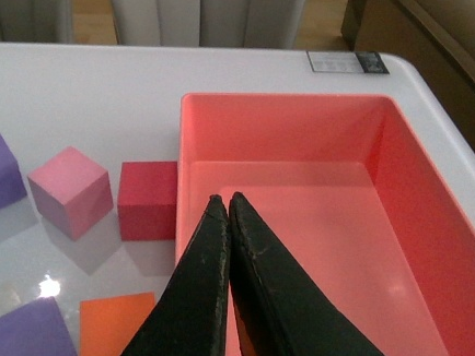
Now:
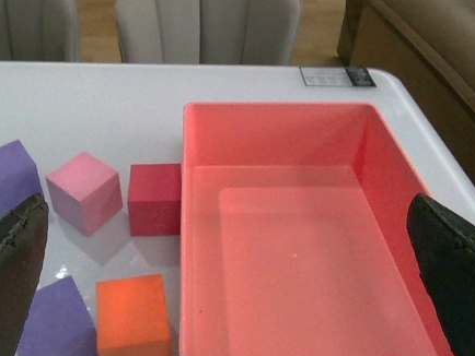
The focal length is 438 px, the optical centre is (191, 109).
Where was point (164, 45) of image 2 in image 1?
[162, 25]
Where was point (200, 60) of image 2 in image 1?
[200, 42]
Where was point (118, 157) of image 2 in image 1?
[109, 152]
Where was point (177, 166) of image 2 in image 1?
[173, 164]
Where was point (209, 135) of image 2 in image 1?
[209, 129]
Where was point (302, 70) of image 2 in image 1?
[309, 54]
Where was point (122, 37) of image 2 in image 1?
[117, 16]
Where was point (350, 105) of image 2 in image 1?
[365, 97]
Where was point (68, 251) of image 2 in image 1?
[52, 257]
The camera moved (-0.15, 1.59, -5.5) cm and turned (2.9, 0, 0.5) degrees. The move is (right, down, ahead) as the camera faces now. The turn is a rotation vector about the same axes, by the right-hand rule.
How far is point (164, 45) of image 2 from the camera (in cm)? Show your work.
Match in image 1: (162, 25)
Lens distortion: small
Corrected for the turn = (162, 25) rotated by (-2.9, 0, -0.5) degrees = (162, 48)
Parallax in y = 48 - 45 = 3 px, too small to triangulate
Depth by eye ≈ 111.0 cm
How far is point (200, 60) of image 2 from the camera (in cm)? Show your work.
Match in image 1: (200, 42)
Lens distortion: small
Corrected for the turn = (200, 42) rotated by (-2.9, 0, -0.5) degrees = (199, 64)
Parallax in y = 64 - 60 = 4 px, too small to triangulate
Depth by eye ≈ 116.5 cm
